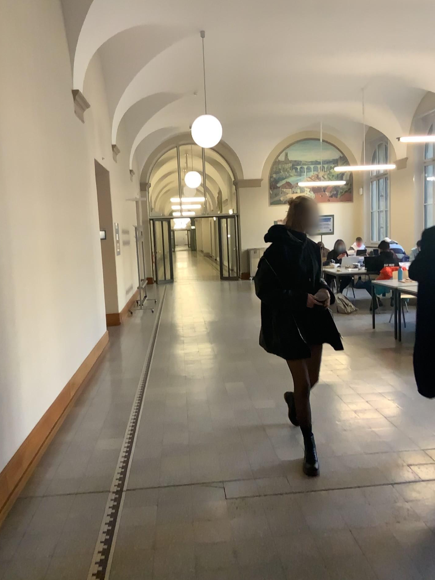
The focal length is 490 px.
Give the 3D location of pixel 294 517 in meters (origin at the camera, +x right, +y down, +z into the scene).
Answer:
(0.42, 1.22, 2.66)

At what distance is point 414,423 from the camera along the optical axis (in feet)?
12.5

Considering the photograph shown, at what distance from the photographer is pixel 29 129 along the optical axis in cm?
370

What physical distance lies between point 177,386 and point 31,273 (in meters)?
1.97

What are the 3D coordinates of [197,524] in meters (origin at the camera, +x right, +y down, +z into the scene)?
(-0.10, 1.24, 2.62)

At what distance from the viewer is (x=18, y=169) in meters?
3.36

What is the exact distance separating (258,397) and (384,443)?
1.34 m

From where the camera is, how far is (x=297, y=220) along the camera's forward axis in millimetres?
3317

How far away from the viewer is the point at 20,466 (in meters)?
2.96

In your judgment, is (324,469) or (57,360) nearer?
(324,469)

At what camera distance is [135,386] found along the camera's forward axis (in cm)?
496

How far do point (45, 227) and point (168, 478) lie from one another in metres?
2.23

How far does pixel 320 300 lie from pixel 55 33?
11.6ft

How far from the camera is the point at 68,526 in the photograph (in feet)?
8.68

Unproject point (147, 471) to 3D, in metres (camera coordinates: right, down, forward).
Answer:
(-0.46, 1.18, 3.22)

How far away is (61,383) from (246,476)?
206 centimetres

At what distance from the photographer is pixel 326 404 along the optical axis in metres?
4.26

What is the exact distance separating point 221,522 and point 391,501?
97 cm

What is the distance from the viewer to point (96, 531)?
2599mm
